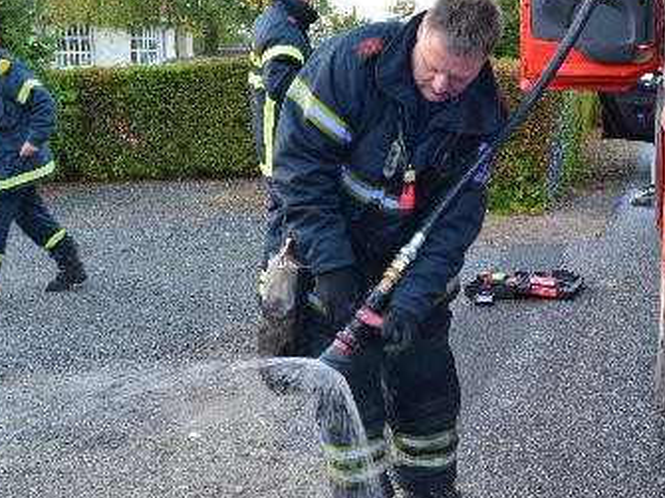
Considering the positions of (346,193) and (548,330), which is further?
(548,330)

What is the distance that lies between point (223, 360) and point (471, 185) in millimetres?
2869

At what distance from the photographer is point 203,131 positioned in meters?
13.8

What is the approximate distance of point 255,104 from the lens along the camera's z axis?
606cm

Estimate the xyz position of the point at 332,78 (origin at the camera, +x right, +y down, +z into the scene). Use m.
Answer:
(0.00, -0.48, 3.23)

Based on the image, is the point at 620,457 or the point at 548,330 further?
the point at 548,330

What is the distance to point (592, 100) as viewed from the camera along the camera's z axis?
1558 centimetres

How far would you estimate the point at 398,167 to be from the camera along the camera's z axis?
3273 millimetres

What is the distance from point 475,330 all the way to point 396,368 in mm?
2830

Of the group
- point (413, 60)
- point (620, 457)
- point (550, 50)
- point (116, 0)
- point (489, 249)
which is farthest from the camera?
point (116, 0)

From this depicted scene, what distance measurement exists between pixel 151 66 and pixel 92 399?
9401 mm

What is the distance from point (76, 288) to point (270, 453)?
392cm

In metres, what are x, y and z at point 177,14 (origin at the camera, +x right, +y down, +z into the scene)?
(-2.80, -4.25, 21.20)

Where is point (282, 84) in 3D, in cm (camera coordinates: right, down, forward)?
(-22, -76, 530)

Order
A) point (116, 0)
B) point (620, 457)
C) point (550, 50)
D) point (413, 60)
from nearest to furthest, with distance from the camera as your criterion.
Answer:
point (413, 60) < point (620, 457) < point (550, 50) < point (116, 0)

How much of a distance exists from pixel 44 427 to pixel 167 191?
8533 millimetres

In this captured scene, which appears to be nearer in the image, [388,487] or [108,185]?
[388,487]

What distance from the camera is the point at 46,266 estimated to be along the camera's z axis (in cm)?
890

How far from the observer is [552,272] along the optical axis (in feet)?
24.3

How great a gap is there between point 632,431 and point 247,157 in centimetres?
962

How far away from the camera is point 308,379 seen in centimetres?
360

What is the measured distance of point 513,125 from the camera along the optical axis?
3.43 m

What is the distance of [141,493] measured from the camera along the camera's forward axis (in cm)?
411
